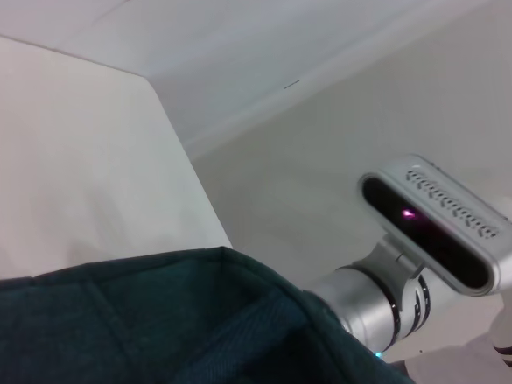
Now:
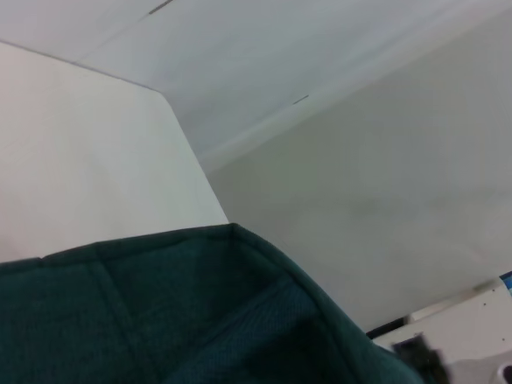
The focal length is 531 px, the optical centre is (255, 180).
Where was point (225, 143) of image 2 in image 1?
[215, 126]
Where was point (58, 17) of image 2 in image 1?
[32, 4]
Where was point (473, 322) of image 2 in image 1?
[461, 306]
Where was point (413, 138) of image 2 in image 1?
[405, 123]
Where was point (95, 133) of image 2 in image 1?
[74, 121]
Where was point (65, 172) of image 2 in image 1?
[39, 162]
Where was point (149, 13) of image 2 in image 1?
out of view
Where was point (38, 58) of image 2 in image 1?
[14, 44]
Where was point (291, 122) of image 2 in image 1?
[282, 106]
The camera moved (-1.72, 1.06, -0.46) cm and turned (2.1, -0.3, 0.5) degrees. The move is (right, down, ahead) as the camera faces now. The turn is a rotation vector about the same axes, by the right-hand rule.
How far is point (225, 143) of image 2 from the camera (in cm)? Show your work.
In image 1: (215, 126)
Lens distortion: small
Without the rotation = (215, 126) rotated by (-2.1, 0.3, -0.5) degrees = (218, 146)
Parallax in x = 218 − 225 = -7 px, too small to triangulate
Depth ≈ 137.1 cm
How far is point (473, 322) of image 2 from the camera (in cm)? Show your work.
In image 1: (461, 306)
Lens distortion: small
Without the rotation = (461, 306) rotated by (-2.1, 0.3, -0.5) degrees = (467, 325)
Parallax in x = 467 − 473 = -6 px, too small to triangulate
Depth ≈ 162.8 cm
